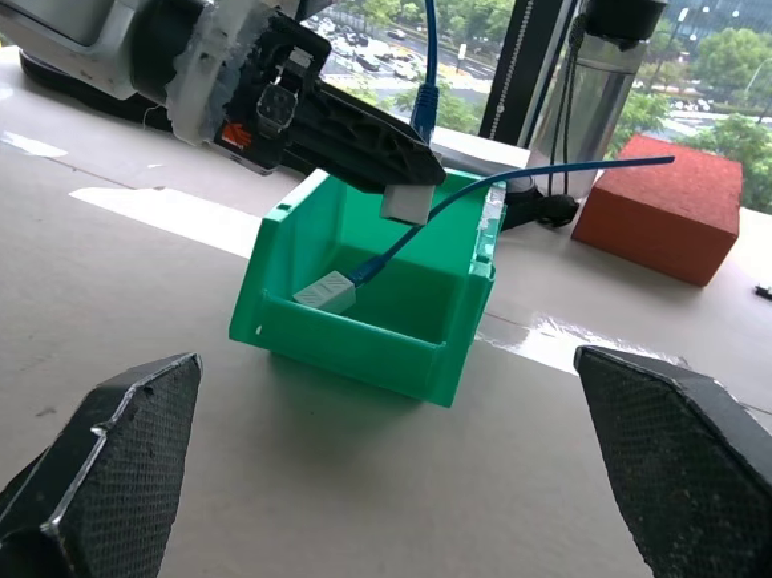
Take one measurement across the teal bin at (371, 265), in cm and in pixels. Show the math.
Physical span ≈ 11.2 cm
Edges: (259, 230), (485, 301)
Span in pixels = √((485 − 259)² + (301 − 230)²) = 237 px
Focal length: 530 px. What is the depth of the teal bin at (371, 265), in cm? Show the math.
Depth = focal length × physical span / span in pixels = 530 × 11.2 / 237 = 25.0 cm
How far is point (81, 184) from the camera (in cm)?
43.6
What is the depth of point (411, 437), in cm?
26.1
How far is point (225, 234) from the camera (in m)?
0.40
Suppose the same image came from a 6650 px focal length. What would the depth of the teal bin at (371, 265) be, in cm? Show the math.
Depth = focal length × physical span / span in pixels = 6650 × 11.2 / 237 = 314.3 cm
